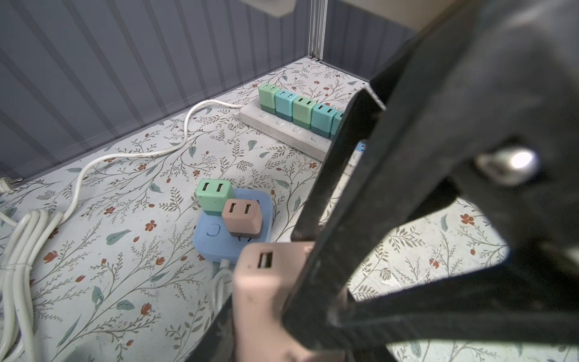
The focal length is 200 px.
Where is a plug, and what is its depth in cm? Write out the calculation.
Pixel: (242, 211)
Edges: (240, 236), (243, 199)
Apparent size = sqrt((243 - 240)^2 + (236 - 199)^2) = 37 px
Actual size: about 4.6 cm
Distance = focal length * actual size / apparent size = 200 * 4.6 / 37 = 24.9 cm
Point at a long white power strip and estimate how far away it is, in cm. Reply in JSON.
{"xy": [298, 137], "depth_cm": 38.3}
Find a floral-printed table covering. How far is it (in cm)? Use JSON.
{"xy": [121, 274], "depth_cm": 26.4}
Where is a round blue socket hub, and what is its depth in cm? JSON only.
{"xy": [216, 244], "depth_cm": 25.8}
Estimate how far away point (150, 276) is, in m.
0.26
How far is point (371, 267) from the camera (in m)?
0.27
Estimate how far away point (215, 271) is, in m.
0.27
